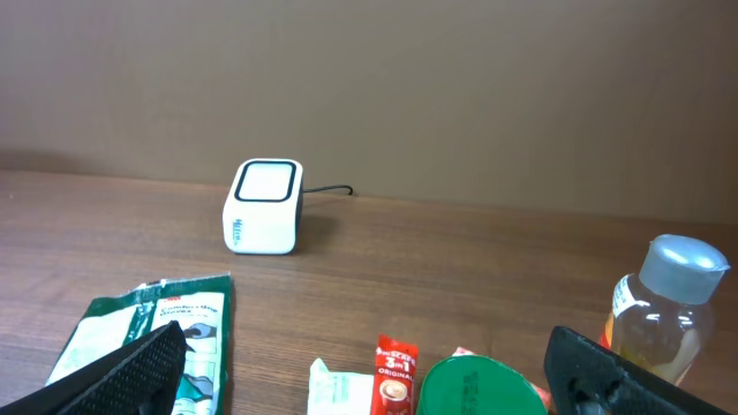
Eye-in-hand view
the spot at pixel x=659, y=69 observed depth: 494 mm
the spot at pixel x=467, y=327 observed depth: 359 mm
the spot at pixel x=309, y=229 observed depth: 529 mm
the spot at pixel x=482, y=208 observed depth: 604 mm
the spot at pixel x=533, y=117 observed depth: 546 mm
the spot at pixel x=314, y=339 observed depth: 343 mm
